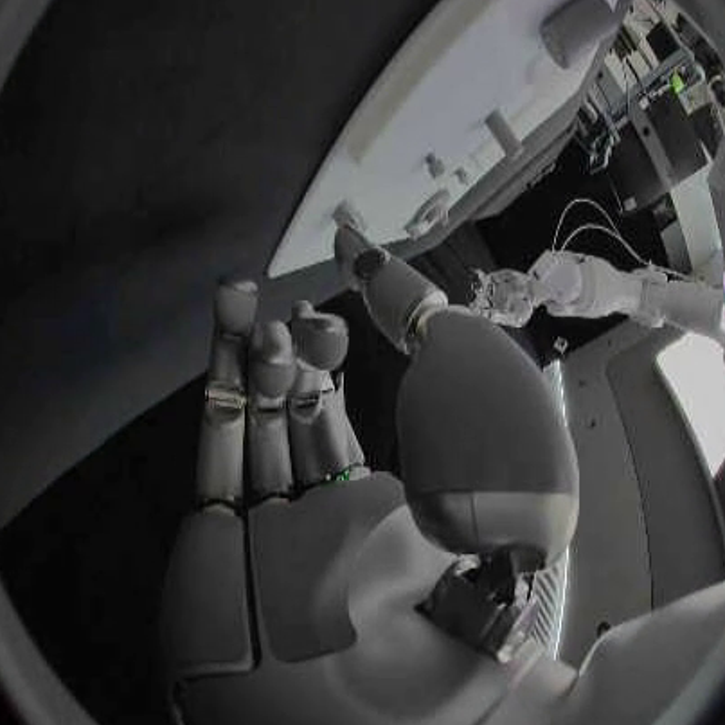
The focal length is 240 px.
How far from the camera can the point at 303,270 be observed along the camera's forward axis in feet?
0.811

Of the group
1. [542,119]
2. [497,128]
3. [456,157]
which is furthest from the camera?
[542,119]

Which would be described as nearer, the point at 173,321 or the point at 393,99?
the point at 393,99

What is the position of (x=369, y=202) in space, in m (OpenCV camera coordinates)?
(0.006, -0.116, 0.199)

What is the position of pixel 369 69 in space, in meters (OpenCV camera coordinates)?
(0.003, -0.121, 0.088)

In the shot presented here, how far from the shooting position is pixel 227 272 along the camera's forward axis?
0.514 feet

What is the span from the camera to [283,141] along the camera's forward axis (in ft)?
0.331

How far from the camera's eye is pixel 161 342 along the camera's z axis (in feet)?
0.511

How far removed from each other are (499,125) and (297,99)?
0.172 meters

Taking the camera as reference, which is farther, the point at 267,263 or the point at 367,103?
the point at 267,263

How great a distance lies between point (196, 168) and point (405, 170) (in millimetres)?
142

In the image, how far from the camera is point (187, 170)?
77 millimetres

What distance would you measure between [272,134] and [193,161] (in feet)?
0.132

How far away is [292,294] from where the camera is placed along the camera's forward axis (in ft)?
0.921

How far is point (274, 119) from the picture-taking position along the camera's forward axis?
0.285 ft

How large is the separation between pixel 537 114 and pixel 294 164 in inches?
14.05

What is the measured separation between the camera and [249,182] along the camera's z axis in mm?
109
